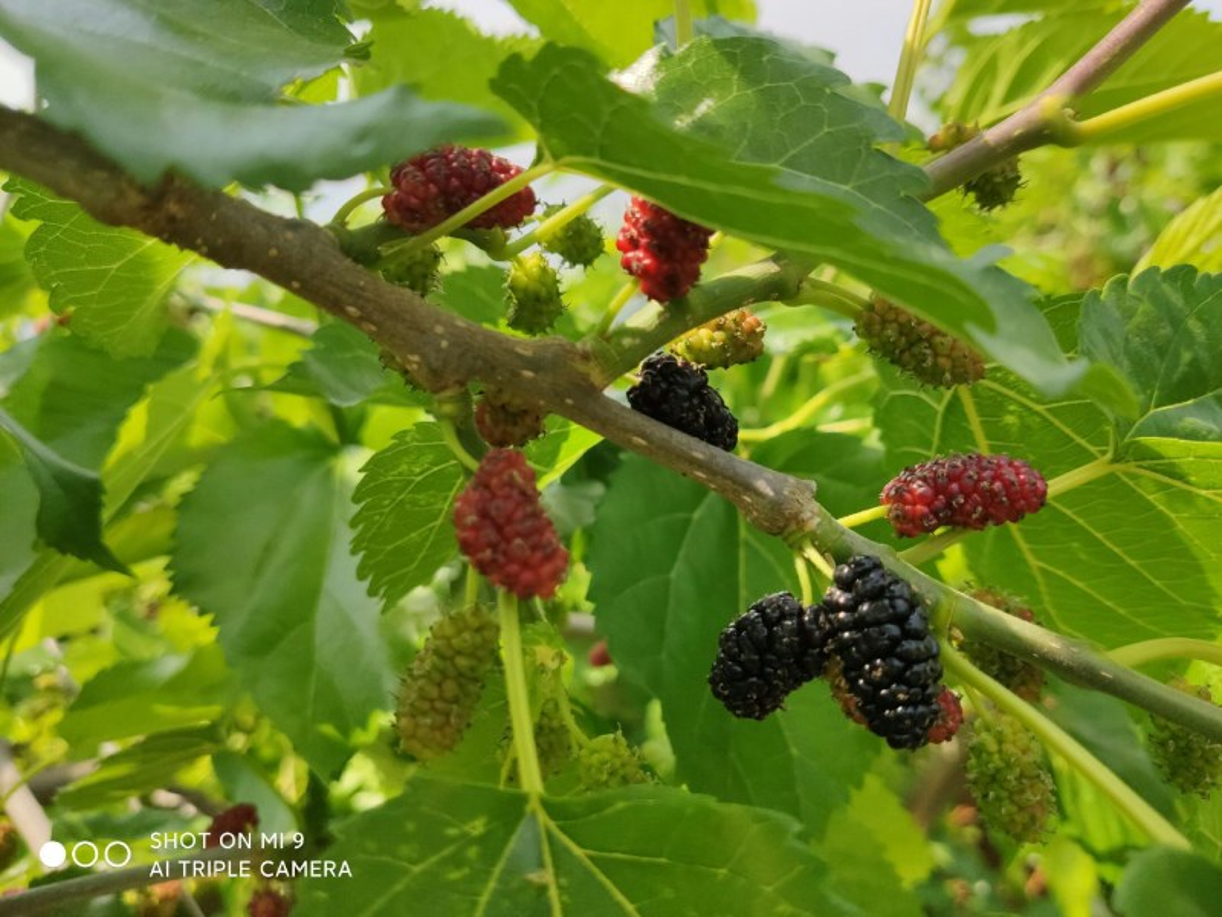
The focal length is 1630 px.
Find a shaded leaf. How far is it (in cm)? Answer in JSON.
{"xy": [678, 630], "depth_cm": 28.8}
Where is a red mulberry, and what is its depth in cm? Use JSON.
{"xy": [963, 494], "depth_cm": 21.8}
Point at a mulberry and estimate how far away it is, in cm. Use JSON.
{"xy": [885, 651], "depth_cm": 19.8}
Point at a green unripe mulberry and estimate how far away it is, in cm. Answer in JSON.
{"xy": [446, 683], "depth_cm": 20.7}
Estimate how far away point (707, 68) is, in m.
0.20
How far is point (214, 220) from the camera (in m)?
0.19
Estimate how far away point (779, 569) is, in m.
0.29
